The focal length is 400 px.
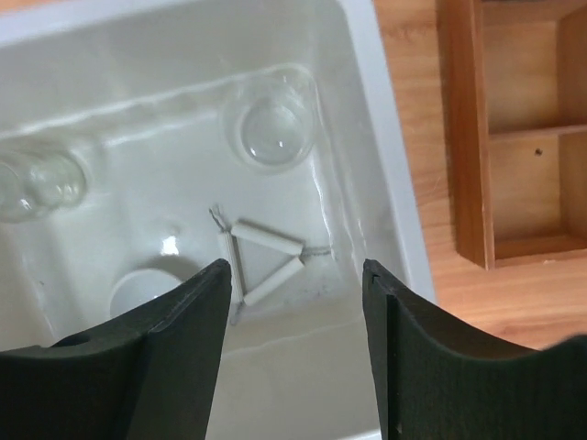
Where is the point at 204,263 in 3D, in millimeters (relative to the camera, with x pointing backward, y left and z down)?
(-309, 69, 34)

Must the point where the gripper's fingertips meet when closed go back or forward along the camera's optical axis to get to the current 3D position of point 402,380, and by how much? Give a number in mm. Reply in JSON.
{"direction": "back", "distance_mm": 65}

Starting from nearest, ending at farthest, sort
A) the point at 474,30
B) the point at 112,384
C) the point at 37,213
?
1. the point at 112,384
2. the point at 474,30
3. the point at 37,213

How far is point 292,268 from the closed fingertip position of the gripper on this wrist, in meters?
0.157

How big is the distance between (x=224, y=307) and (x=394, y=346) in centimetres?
6.7

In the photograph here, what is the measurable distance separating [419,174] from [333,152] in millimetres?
73

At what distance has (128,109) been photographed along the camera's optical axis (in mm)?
292

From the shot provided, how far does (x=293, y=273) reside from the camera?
309 millimetres

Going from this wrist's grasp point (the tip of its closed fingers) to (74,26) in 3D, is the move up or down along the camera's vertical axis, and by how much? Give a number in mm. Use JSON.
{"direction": "up", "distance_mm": 98}

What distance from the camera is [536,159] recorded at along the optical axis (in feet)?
0.973

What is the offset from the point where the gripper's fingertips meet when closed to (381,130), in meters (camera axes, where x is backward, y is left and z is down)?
(-0.010, -0.035, -0.055)

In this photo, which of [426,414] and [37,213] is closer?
[426,414]

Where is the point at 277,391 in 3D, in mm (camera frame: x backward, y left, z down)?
(-324, 13, 141)

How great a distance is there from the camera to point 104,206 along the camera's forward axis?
0.302 metres

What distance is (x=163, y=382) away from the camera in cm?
8.4

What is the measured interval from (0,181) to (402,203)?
0.250 m

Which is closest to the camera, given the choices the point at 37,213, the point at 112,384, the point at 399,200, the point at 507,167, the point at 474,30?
the point at 112,384

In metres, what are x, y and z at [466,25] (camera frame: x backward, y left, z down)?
(-0.248, -0.112, -0.126)

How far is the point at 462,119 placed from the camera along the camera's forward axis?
0.273 metres

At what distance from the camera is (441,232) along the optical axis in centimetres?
30.8

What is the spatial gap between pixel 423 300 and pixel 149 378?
67 mm

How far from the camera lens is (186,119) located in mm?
292

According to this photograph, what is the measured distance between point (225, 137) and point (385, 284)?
0.213 metres

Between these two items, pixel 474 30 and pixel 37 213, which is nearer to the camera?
pixel 474 30

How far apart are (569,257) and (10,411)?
31.0 cm

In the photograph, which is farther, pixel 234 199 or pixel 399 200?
pixel 234 199

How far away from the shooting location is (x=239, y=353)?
1.048 ft
